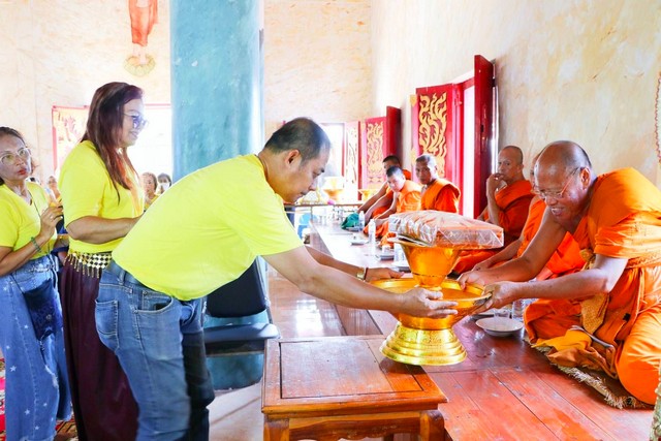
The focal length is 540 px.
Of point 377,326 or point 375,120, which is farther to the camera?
point 375,120

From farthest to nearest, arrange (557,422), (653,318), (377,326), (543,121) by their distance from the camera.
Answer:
1. (543,121)
2. (377,326)
3. (653,318)
4. (557,422)

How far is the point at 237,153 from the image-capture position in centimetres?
322

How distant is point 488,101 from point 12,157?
158 inches

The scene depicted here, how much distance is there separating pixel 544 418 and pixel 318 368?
64 cm

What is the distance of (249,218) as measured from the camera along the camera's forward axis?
1.44 meters

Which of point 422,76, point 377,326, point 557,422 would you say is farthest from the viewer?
point 422,76

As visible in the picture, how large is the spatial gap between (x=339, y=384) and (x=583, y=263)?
1912 millimetres

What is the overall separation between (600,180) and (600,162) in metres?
1.37

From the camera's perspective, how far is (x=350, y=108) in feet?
35.5

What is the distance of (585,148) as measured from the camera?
3.45m

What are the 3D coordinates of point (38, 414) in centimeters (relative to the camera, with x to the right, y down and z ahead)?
(-129, 86, 237)

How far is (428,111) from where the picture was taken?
247 inches

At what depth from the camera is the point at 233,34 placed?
125 inches

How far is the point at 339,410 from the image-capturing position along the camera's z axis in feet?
4.39

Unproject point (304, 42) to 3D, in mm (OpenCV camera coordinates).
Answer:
(-519, -3500, 10586)

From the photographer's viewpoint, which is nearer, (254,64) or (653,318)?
(653,318)

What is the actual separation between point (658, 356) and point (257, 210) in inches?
53.8

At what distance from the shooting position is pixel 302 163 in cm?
154

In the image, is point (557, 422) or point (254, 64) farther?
point (254, 64)

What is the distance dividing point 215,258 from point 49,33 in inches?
410

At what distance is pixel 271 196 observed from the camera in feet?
4.83

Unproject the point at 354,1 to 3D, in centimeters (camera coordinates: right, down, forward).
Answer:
(48, -434, 1065)
